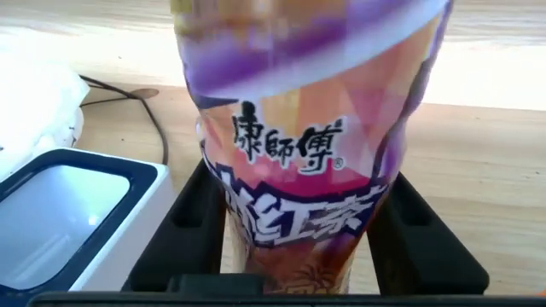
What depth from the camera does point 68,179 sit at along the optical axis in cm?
16.0

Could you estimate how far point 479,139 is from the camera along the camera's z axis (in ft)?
1.09

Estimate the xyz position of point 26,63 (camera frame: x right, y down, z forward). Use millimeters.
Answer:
(-276, -101, 313)

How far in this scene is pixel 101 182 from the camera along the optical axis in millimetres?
157

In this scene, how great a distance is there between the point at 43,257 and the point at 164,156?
0.616 ft

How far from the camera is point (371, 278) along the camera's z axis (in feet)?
0.61

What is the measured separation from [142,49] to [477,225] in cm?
49.9

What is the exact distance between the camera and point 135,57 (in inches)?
18.42

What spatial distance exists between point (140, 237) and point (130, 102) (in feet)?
1.09

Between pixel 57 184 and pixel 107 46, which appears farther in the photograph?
pixel 107 46

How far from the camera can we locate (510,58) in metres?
0.37

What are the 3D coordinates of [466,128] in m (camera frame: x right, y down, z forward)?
(0.245, -0.032, 0.353)

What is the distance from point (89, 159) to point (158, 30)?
33.5 cm

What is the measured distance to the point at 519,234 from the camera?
0.22 m

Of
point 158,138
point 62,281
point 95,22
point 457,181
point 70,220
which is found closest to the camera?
point 62,281

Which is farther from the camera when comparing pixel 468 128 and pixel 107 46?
pixel 107 46

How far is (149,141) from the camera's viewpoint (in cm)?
32.8

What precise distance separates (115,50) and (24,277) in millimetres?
446

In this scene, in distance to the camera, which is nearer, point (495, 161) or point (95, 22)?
point (495, 161)

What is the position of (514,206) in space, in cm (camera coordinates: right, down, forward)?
(20.9, 4.6, 24.1)

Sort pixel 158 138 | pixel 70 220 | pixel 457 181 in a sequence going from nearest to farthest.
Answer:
pixel 70 220
pixel 457 181
pixel 158 138

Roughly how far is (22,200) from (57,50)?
0.46 m

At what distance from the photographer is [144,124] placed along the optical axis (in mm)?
362
